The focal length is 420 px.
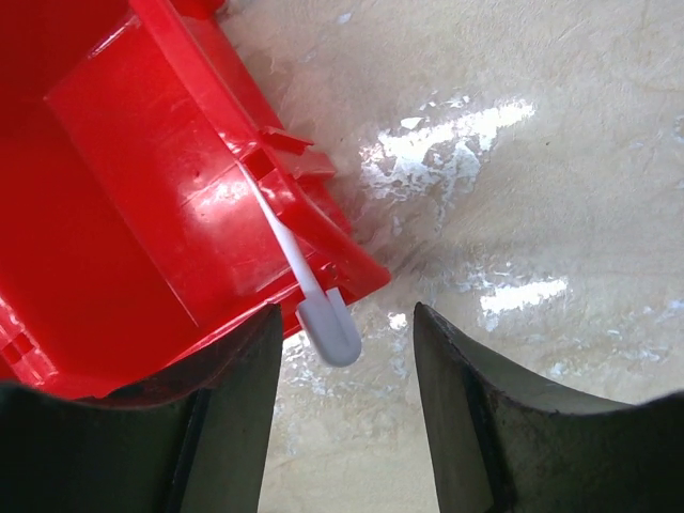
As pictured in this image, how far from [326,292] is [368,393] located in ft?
0.28

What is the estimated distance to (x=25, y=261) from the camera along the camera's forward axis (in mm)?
160

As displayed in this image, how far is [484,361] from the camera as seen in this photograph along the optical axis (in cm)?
9.1

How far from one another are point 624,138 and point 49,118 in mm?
266

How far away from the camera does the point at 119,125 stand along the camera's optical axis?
0.21 meters

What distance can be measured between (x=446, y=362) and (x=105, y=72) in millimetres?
212

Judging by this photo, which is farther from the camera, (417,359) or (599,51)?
(599,51)

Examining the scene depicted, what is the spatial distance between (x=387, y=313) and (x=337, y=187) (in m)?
0.06

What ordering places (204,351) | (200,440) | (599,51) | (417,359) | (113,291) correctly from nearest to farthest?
(200,440) < (204,351) < (417,359) < (599,51) < (113,291)

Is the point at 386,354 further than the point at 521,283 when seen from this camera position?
Yes

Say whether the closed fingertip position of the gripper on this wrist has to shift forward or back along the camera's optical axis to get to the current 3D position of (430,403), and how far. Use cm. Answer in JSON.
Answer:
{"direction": "back", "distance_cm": 3.3}

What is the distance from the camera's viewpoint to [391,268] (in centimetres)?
19.7

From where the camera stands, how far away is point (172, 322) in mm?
209

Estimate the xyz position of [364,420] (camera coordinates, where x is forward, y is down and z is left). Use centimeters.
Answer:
(21.7, 8.2, -0.7)

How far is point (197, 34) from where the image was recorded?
0.16 metres

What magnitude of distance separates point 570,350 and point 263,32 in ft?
0.65

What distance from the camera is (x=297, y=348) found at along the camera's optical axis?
217 mm

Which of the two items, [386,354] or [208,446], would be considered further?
[386,354]

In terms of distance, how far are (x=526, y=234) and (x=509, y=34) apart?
8.2cm

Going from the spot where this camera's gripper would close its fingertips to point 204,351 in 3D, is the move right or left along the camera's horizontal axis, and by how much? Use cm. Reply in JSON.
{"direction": "left", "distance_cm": 3.3}

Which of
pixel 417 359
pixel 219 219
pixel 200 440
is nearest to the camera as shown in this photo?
pixel 200 440

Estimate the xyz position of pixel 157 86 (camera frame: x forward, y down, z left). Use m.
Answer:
(0.200, -0.085, 0.093)

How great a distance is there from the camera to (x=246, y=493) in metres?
0.10

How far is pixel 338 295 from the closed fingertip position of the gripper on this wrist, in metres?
0.008

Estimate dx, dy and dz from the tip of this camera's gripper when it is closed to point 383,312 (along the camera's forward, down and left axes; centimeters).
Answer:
(5.4, 0.6, -1.7)

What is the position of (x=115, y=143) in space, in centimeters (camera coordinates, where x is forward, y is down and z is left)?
(21.0, -6.0, 11.8)

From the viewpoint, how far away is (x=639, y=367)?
7.22 inches
